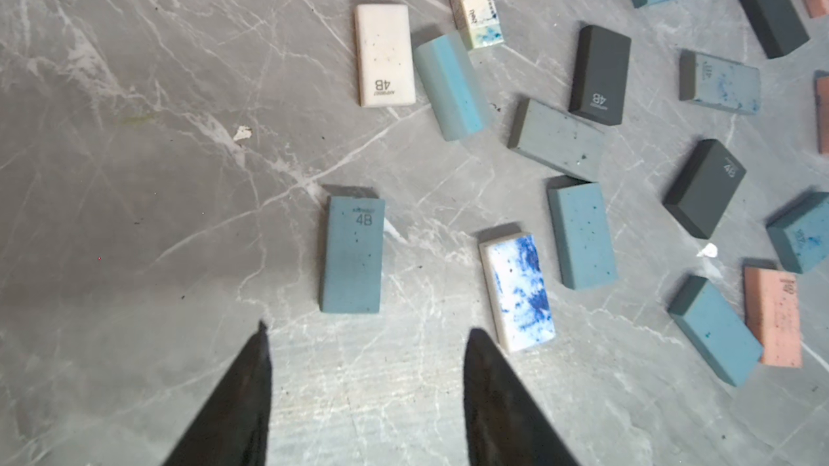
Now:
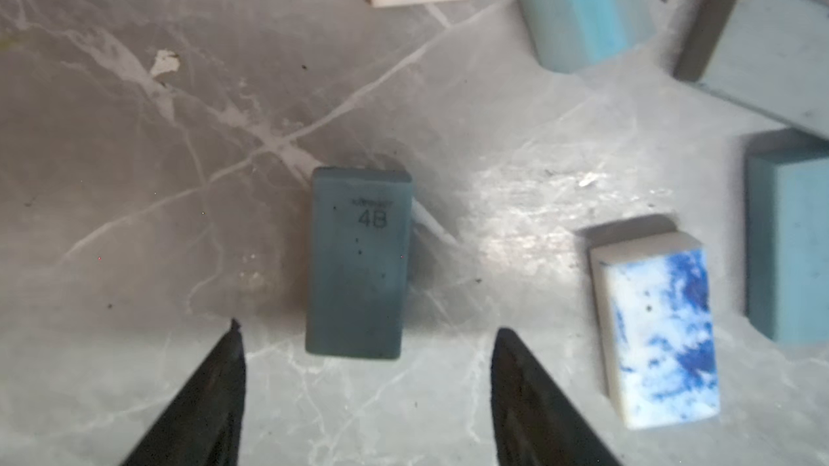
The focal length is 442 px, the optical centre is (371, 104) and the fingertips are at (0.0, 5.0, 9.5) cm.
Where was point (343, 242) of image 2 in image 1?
[347, 234]
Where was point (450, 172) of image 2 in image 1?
[402, 199]
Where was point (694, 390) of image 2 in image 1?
[540, 321]
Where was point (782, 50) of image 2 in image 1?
[549, 132]
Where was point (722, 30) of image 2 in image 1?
[523, 123]
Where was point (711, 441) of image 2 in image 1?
[558, 369]
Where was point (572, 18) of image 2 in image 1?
[458, 113]
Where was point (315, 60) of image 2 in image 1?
[329, 134]
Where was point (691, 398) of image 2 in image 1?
[540, 327]
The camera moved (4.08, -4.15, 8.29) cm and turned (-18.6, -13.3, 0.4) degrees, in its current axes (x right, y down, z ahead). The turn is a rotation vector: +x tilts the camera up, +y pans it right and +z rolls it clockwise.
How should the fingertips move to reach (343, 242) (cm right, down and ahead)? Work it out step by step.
Match in image 1: (347, 234)
Lens distortion: small
Corrected for the turn = (347, 234) rotated by (18.6, 13.3, -0.4) degrees = (451, 87)
Parallax in y = 87 - 242 = -155 px
Pixels from centre = 87 - 104 = -17 px
Depth = (focal length × move down - pixels from centre × move ahead) / parallax = (442 × (-4.15) - (-17) × 8.29) / (-155) = (-1834.3 - (-140.93)) / (-155) = -1693.37 / (-155) = 10.9 cm
Right of the camera ≈ -0.7 cm
Down from the camera ≈ 3.2 cm
From the fingertips = (right, down, depth) - fingertips = (-0.7, 3.2, 10.9) - (0.0, 5.0, 9.5) = (-0.7, -1.8, 1.4) cm
Between the fingers? no
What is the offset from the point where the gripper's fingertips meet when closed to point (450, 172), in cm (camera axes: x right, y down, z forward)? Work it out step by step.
Match in image 1: (402, 199)
Lens distortion: small
Corrected for the turn = (402, 199) rotated by (18.6, 13.3, -0.4) degrees = (508, 54)
Parallax in y = 54 - 172 = -118 px
Pixels from centre = 54 - 104 = -50 px
Depth = (focal length × move down - pixels from centre × move ahead) / parallax = (442 × (-4.15) - (-50) × 8.29) / (-118) = (-1834.3 - (-414.5)) / (-118) = -1419.8 / (-118) = 12.0 cm
Right of the camera ≈ 2.1 cm
Down from the camera ≈ 1.7 cm
From the fingertips = (right, down, depth) - fingertips = (2.1, 1.7, 12.0) - (0.0, 5.0, 9.5) = (2.1, -3.3, 2.5) cm
Between the fingers? no
